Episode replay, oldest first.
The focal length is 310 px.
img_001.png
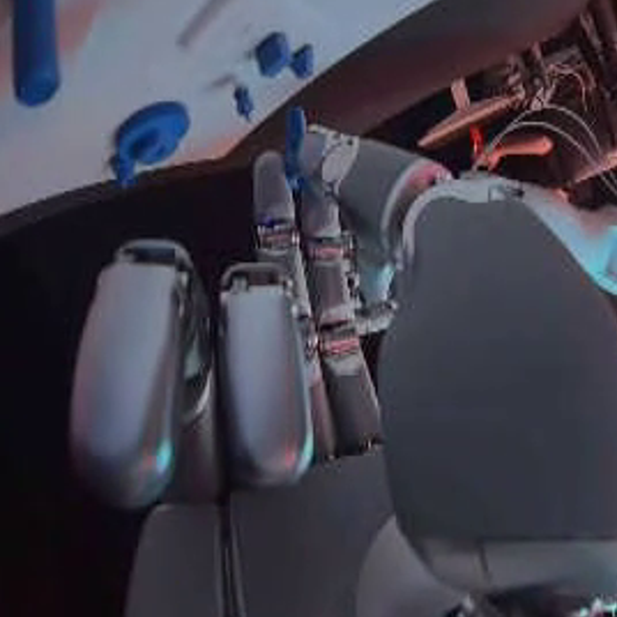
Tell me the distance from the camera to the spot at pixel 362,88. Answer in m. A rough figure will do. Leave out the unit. 0.39
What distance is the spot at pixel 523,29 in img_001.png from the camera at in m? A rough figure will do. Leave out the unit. 0.32
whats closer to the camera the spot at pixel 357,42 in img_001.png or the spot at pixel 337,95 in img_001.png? spot at pixel 357,42 in img_001.png
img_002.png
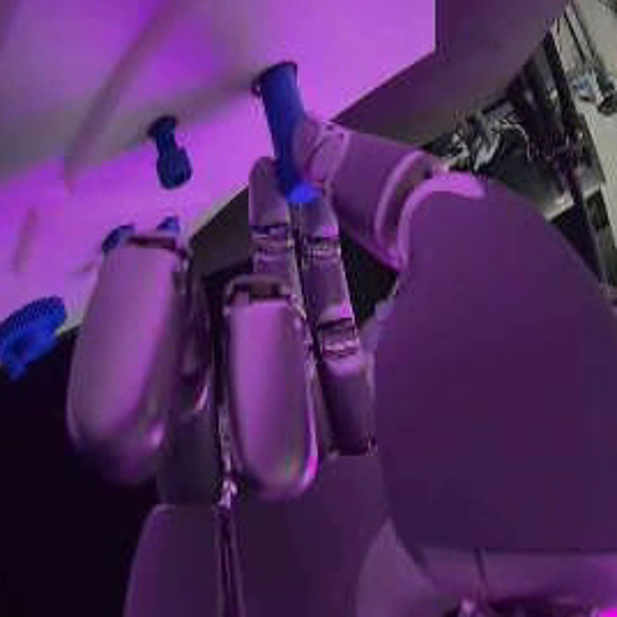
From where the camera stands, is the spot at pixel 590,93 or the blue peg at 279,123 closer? blue peg at 279,123
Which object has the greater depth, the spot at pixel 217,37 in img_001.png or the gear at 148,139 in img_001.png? gear at 148,139 in img_001.png
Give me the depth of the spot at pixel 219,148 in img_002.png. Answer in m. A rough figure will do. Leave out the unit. 0.16
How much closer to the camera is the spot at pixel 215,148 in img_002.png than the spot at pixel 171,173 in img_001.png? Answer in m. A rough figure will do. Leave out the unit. 0.21
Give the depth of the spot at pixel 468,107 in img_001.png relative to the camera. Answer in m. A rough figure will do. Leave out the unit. 1.30
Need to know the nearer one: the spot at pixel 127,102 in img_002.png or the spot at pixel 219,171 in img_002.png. spot at pixel 127,102 in img_002.png
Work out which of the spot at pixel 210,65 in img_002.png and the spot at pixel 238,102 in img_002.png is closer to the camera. spot at pixel 210,65 in img_002.png
